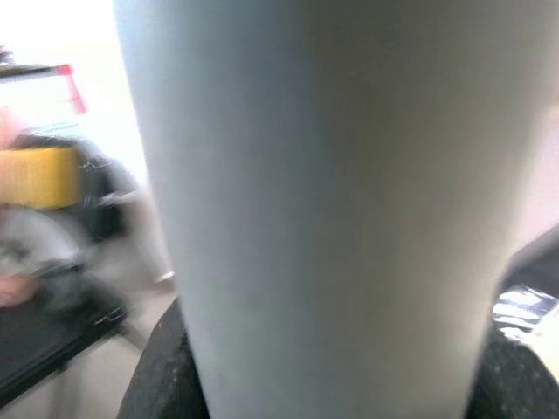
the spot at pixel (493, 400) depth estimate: 61 mm
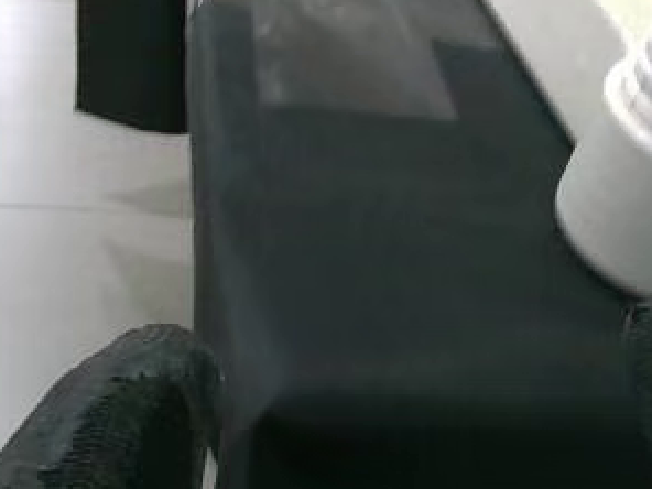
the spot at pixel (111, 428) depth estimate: 76 mm
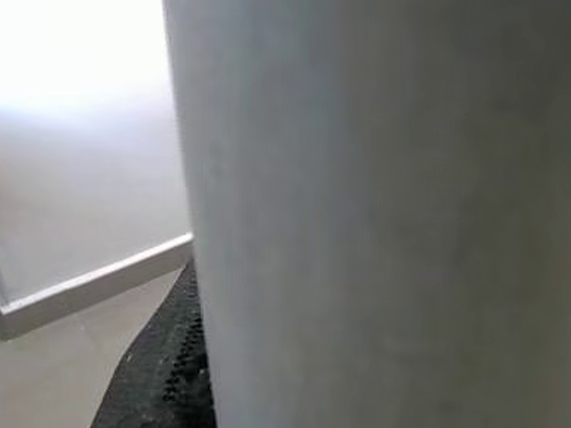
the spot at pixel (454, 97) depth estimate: 50 mm
